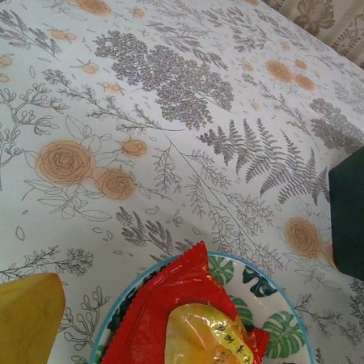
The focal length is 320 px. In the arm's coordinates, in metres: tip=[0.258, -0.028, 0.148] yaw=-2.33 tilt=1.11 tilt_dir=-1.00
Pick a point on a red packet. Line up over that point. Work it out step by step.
Red packet: at (183, 299)
Spot straight below the gripper: (148, 326)
Error right in the picture ≈ 0.020 m
Error up in the picture ≈ 0.016 m
Picture right, in the arm's axes = (cos(yaw), sin(yaw)) = (cos(-2.33), sin(-2.33)) = (-0.688, -0.725)
Picture up, in the arm's axes = (-sin(yaw), cos(yaw)) = (0.725, -0.688)
Move = error right × picture right + error up × picture up = 0.020 × (-0.688, -0.725) + 0.016 × (0.725, -0.688) = (-0.002, -0.026) m
Goal = tip + move = (0.258, -0.028) + (-0.002, -0.026) = (0.256, -0.054) m
Distance to move = √((-0.002)² + (-0.026)²) = 0.026 m
Lined up before moving (within 0.02 m)? 0.026 ≥ 0.02, so no
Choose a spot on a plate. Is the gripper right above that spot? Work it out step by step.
Plate: at (282, 325)
Spot straight below the gripper: (148, 326)
Error right in the picture ≈ 0.085 m
Error up in the picture ≈ 0.006 m
Picture right, in the arm's axes = (cos(yaw), sin(yaw)) = (cos(-2.33), sin(-2.33)) = (-0.688, -0.725)
Picture up, in the arm's axes = (-sin(yaw), cos(yaw)) = (0.725, -0.688)
Move = error right × picture right + error up × picture up = 0.085 × (-0.688, -0.725) + 0.006 × (0.725, -0.688) = (-0.054, -0.066) m
Goal = tip + move = (0.258, -0.028) + (-0.054, -0.066) = (0.204, -0.094) m
Distance to move = √((-0.054)² + (-0.066)²) = 0.085 m
Lined up (within 0.02 m)? 0.085 ≥ 0.02, so no
